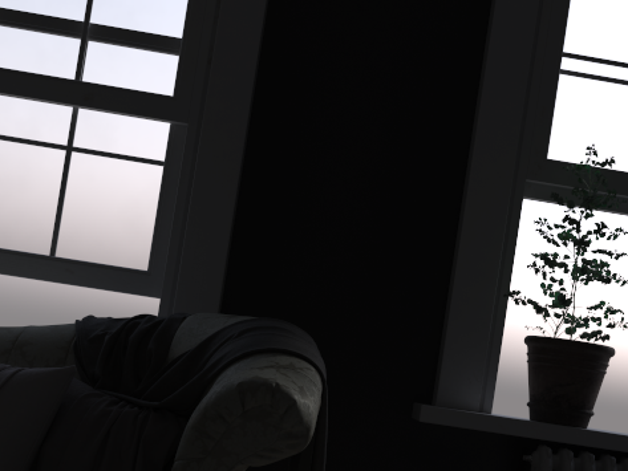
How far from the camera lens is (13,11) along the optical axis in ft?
16.3

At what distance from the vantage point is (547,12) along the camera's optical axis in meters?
4.98

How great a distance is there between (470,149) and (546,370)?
1000 mm

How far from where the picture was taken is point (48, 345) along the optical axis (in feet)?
13.9

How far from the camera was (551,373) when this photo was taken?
463cm

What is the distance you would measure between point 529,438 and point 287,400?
1995 millimetres

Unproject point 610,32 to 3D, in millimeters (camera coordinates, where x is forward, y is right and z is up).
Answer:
(5002, 1251, 856)

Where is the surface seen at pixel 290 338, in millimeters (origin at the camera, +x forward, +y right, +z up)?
(3714, -75, -327)

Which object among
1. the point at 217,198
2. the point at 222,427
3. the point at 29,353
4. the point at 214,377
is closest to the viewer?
the point at 222,427

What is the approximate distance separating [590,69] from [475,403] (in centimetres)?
149

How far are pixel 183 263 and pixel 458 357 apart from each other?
1.18 m

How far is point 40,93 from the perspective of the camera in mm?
4902

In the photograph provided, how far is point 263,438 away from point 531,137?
7.30ft

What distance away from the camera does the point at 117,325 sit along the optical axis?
4.29 meters

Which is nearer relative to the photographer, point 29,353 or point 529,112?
point 29,353

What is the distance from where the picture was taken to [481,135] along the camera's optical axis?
489cm

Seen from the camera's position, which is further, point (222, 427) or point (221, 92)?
point (221, 92)

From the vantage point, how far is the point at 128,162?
16.3 ft

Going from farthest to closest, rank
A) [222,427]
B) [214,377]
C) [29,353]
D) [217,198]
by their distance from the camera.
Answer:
[217,198] → [29,353] → [214,377] → [222,427]

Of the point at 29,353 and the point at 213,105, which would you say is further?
the point at 213,105

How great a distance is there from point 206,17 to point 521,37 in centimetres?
130

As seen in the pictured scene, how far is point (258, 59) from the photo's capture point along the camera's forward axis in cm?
495

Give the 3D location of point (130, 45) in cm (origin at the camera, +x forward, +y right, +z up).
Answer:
(496, -74, 77)
